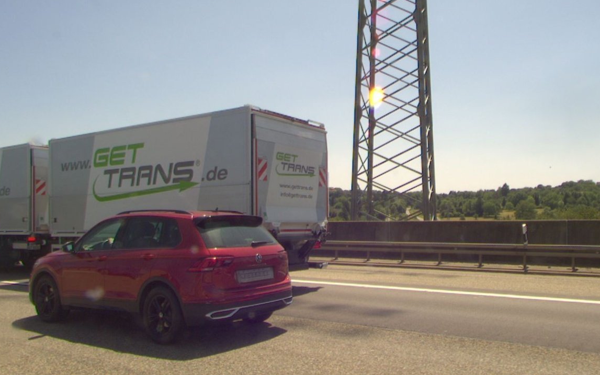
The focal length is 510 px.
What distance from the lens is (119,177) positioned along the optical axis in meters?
12.9

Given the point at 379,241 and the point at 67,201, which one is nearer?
the point at 67,201

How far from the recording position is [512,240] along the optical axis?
50.6 feet

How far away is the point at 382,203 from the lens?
48.9m

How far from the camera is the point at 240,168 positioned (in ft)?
34.3

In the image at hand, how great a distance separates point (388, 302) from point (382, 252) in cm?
892

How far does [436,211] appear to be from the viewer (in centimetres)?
4706

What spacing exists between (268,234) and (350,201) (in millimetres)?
36547

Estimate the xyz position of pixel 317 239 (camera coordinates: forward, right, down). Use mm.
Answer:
(12037, 416, 1170)

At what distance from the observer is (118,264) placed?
7.08 metres

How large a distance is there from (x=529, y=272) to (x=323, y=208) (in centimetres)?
624

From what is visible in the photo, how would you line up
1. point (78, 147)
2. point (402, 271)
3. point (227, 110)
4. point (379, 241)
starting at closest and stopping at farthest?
point (227, 110)
point (78, 147)
point (402, 271)
point (379, 241)

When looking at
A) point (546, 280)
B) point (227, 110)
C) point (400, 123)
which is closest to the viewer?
point (227, 110)

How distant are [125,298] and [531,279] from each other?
33.4 ft

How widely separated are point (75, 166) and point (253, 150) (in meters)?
6.09

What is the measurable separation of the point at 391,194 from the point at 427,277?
29272mm

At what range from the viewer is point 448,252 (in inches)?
610

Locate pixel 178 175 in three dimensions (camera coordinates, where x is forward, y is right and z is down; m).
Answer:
(11.56, -2.61, -0.24)

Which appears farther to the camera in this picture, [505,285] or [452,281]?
[452,281]

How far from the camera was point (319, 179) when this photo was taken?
12.1 metres

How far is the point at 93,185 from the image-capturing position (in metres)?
13.4

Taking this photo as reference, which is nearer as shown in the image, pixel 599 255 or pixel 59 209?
pixel 599 255

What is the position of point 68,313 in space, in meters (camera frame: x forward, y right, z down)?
(8.07, -3.47, 1.84)
